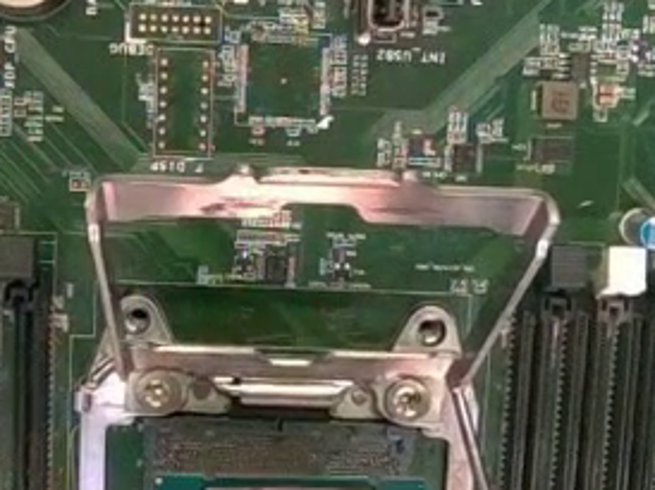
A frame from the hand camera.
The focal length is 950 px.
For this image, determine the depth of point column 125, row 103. Estimated at 17.6 centimeters.
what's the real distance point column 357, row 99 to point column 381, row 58 Looks like 0.9 centimeters.
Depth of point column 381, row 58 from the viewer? The camera is 18.1 centimeters from point column 381, row 58.
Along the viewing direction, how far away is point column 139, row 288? Its depth is about 18.0 centimeters.
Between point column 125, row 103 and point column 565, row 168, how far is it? Close to 8.5 centimeters.
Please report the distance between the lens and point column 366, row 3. Maybe 16.9 centimeters.
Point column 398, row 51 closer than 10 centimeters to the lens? No
